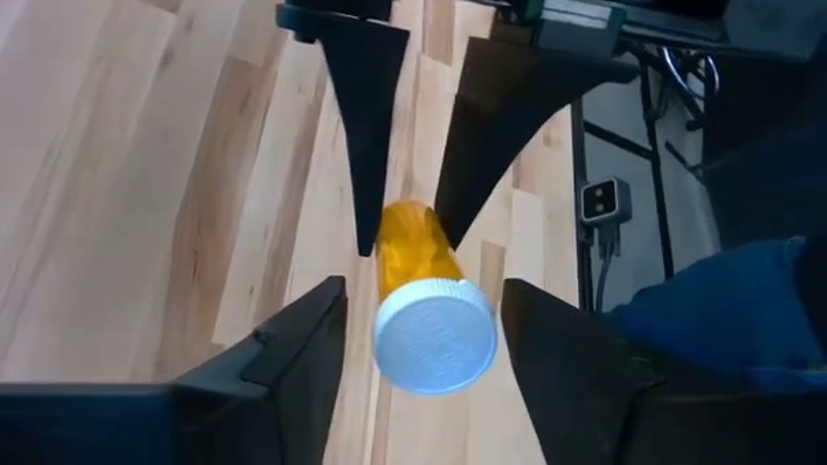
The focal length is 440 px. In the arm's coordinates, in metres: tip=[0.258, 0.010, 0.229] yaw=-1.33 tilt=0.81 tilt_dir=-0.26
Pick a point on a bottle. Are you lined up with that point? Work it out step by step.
Bottle: pixel (424, 308)
Where the gripper would land if it went straight down: (433, 300)
Gap right in the picture ≈ -0.007 m
Gap up in the picture ≈ -0.004 m
Picture right, in the arm's axes = (cos(yaw), sin(yaw)) = (cos(-1.33), sin(-1.33)) = (0.238, -0.971)
Picture up, in the arm's axes = (-sin(yaw), cos(yaw)) = (0.971, 0.238)
Move = gap right × picture right + gap up × picture up = -0.007 × (0.238, -0.971) + (-0.004) × (0.971, 0.238) = (-0.006, 0.006) m
Goal = tip + move = (0.258, 0.010) + (-0.006, 0.006) = (0.252, 0.016) m
Length of the move = √((-0.006)² + 0.006²) = 0.008 m
Lined up (within 0.02 m)? 0.008 < 0.02, so yes
